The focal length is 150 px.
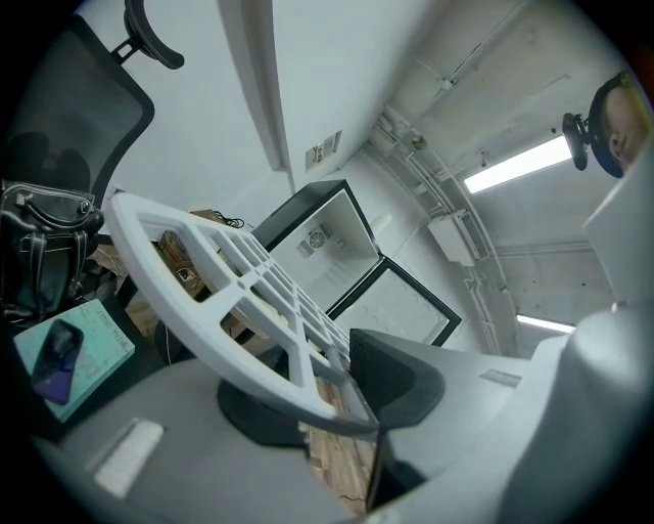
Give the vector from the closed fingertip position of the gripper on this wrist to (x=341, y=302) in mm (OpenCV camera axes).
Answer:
(44, 141, 530)

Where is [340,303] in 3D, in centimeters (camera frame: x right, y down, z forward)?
(4.7, 19.8, 64.0)

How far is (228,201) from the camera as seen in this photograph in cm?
126.4

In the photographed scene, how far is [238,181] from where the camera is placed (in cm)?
117.2

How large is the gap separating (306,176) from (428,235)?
2204mm

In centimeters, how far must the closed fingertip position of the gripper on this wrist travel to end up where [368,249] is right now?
62.2

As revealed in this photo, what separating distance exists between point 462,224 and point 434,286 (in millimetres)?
1176

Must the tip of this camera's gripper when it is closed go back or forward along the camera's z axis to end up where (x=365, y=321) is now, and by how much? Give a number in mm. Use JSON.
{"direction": "forward", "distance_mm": 476}

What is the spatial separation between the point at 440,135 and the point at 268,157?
1903 millimetres

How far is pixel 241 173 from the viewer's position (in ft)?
3.677

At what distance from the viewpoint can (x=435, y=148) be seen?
57.12 inches

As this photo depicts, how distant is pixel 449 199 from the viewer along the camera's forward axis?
1869mm

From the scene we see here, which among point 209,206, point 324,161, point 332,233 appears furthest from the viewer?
point 324,161

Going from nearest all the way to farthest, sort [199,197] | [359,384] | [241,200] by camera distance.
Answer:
[359,384] < [199,197] < [241,200]

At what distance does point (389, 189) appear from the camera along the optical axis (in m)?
2.322

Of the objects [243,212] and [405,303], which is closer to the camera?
[405,303]

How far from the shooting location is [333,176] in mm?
2211

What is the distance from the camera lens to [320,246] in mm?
763

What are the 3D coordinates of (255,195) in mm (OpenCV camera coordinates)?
(-819, -678, 1554)

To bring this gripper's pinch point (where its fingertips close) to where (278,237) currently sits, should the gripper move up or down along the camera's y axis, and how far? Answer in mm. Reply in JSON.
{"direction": "up", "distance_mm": 111}

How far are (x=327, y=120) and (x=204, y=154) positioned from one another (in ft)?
3.390

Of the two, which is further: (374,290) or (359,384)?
(374,290)

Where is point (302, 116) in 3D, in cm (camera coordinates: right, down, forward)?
(-19.4, -102.1, 87.9)

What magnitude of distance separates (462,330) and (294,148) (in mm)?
4210

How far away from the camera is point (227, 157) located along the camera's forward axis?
86.1 centimetres

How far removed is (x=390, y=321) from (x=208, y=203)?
5.086ft

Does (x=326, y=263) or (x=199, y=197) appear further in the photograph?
(x=199, y=197)
